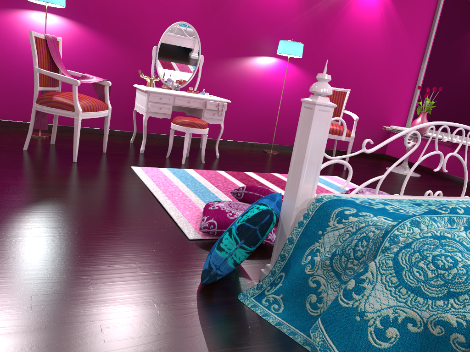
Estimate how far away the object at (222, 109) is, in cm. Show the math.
Opposite edges: (221, 102), (220, 116)
Actual size ≈ 14.0 cm
Size in pixels = sqrt((221 - 220)^2 + (116 - 102)^2) = 14 px
Focal length ≈ 410 px
Distance from the camera = focal length * actual size / size in pixels = 410 * 14.0 / 14 = 410.0 cm
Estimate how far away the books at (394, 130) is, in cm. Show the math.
Opposite edges: (386, 129), (400, 131)
Actual size ≈ 18.3 cm
Size in pixels = sqrt((400 - 386)^2 + (131 - 129)^2) = 14 px
Distance from the camera = focal length * actual size / size in pixels = 410 * 18.3 / 14 = 535.9 cm
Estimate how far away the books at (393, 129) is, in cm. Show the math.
Opposite edges: (382, 127), (404, 130)
Actual size ≈ 28.2 cm
Size in pixels = sqrt((404 - 382)^2 + (130 - 127)^2) = 22 px
Distance from the camera = focal length * actual size / size in pixels = 410 * 28.2 / 22 = 525.5 cm
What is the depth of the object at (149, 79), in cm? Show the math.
Opposite edges: (138, 72), (160, 79)
Actual size ≈ 22.6 cm
Size in pixels = sqrt((160 - 138)^2 + (79 - 72)^2) = 23 px
Distance from the camera = focal length * actual size / size in pixels = 410 * 22.6 / 23 = 402.9 cm
